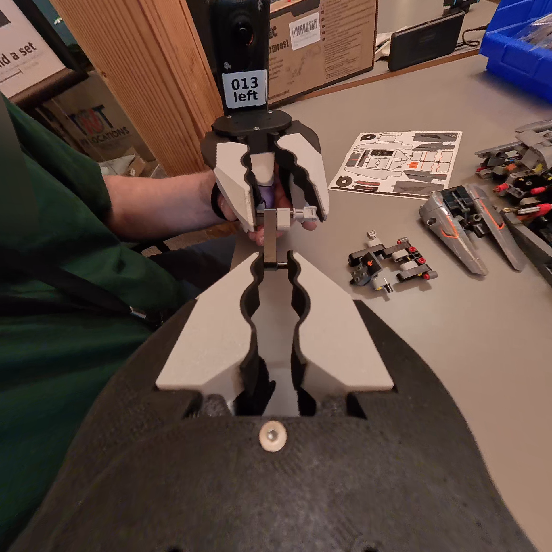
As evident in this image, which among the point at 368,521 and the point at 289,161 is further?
the point at 289,161

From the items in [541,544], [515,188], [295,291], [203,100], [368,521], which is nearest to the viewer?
[368,521]

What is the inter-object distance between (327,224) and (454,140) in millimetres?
236

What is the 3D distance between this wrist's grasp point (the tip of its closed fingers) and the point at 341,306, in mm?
72

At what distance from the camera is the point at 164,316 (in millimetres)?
263

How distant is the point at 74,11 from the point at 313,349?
681 mm

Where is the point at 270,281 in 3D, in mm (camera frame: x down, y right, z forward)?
(7, -6, 280)

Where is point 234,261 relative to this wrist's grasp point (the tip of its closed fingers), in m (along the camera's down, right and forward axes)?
(-0.004, -0.056, 0.160)

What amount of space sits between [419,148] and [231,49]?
304mm

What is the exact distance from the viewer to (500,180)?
0.919 feet

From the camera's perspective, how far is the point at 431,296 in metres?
0.223

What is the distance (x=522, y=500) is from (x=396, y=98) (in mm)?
578

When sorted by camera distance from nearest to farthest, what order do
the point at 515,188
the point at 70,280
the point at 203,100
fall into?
the point at 70,280
the point at 515,188
the point at 203,100

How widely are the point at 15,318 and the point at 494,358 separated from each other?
0.357 meters

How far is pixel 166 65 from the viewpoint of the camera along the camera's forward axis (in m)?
0.450

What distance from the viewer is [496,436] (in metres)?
0.159

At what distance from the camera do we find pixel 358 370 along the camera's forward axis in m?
0.067

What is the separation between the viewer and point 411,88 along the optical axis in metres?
0.458

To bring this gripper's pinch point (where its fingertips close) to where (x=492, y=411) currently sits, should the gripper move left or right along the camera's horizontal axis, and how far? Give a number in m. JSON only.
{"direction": "right", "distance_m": 0.155}

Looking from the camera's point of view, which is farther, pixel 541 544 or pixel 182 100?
pixel 182 100

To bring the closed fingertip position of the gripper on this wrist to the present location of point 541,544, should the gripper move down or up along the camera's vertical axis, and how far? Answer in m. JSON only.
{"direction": "down", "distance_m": 0.166}

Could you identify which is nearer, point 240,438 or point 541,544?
point 240,438

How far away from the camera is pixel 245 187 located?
5.87 inches

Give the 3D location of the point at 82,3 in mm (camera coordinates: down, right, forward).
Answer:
(-460, -325, 390)

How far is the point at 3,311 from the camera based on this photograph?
0.157 meters

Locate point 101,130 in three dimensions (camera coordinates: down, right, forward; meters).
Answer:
(-1.407, -1.682, 2.237)

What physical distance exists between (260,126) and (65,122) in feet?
9.948
